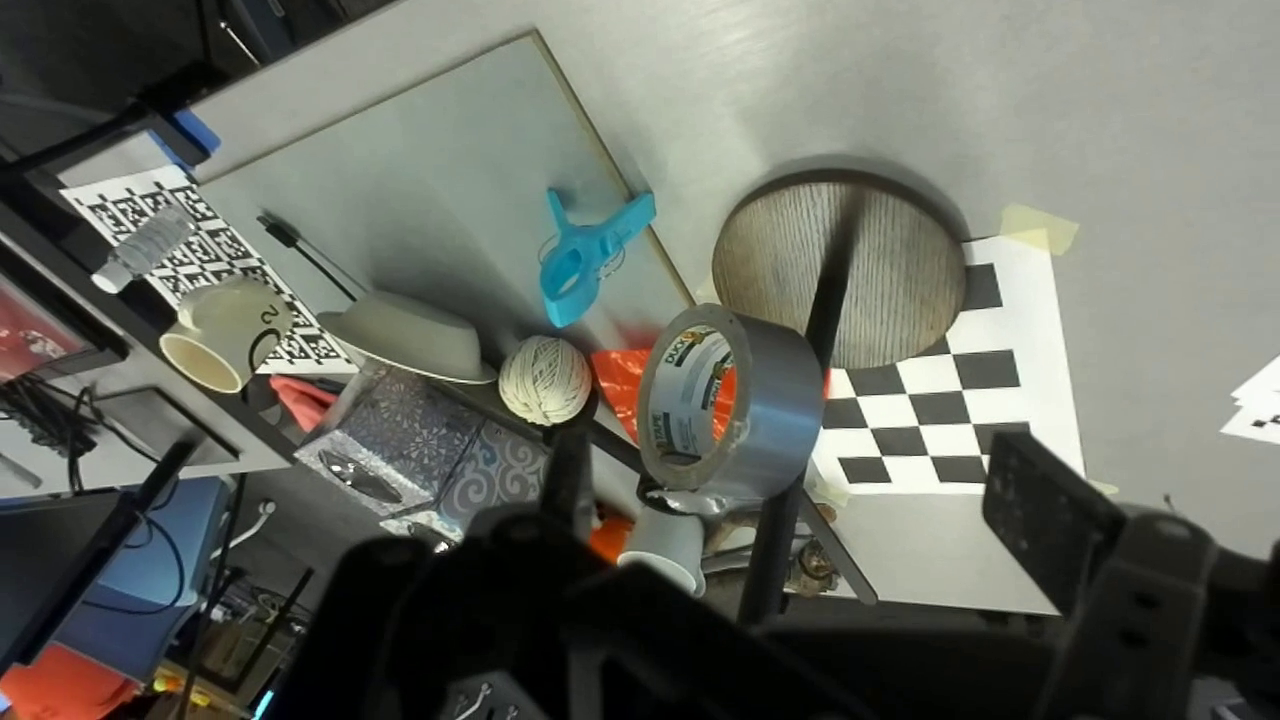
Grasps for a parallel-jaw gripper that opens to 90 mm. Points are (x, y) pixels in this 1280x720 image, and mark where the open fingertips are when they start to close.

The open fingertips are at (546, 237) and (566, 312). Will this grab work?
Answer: Yes

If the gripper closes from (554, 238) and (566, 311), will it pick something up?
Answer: Yes

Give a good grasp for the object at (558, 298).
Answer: [[512, 254], [629, 299]]

